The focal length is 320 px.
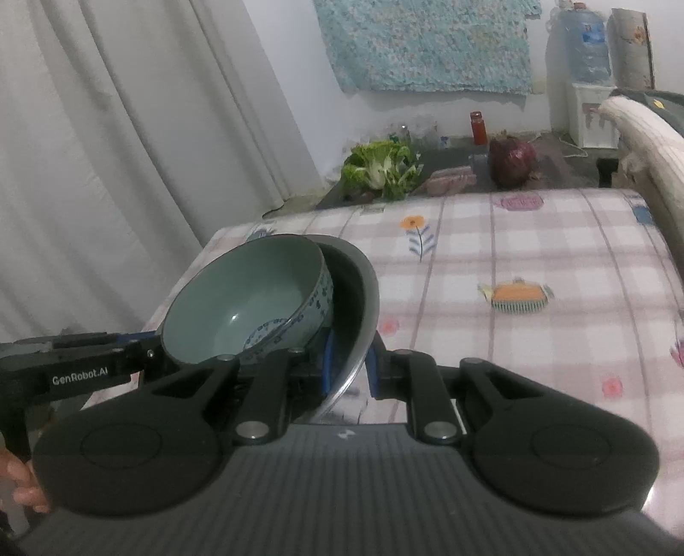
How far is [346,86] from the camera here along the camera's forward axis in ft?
6.22

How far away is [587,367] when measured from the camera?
0.651ft

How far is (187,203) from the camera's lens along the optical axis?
134.8cm

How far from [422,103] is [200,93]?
1.31 m

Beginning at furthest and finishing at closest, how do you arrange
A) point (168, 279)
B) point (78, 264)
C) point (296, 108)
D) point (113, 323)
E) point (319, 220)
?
point (296, 108), point (168, 279), point (113, 323), point (78, 264), point (319, 220)

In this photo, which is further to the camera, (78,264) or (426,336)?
(78,264)

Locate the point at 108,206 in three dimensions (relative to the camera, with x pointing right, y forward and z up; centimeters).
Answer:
(-97.1, 100.2, 22.7)

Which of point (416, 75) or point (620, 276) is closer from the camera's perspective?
point (620, 276)

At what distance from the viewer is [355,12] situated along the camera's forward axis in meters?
1.49

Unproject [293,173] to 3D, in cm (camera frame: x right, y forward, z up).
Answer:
(-32.8, 181.0, 52.5)

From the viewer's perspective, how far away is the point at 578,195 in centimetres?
36.1

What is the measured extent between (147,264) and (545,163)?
4.704ft

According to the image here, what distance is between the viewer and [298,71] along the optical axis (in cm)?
156.3

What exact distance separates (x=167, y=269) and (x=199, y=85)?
3.095 feet

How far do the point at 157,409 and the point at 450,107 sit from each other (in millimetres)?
2065

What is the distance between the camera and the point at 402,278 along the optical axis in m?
0.36

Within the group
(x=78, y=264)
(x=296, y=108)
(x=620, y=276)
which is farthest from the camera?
(x=296, y=108)

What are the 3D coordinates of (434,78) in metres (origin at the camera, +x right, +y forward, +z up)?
(0.513, 1.625, 1.102)

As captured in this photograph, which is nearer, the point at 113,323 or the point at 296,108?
the point at 113,323

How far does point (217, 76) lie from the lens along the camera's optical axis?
4.535 ft

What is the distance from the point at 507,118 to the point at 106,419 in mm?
2084

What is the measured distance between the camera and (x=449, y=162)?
67.3cm

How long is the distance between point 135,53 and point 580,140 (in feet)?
7.50
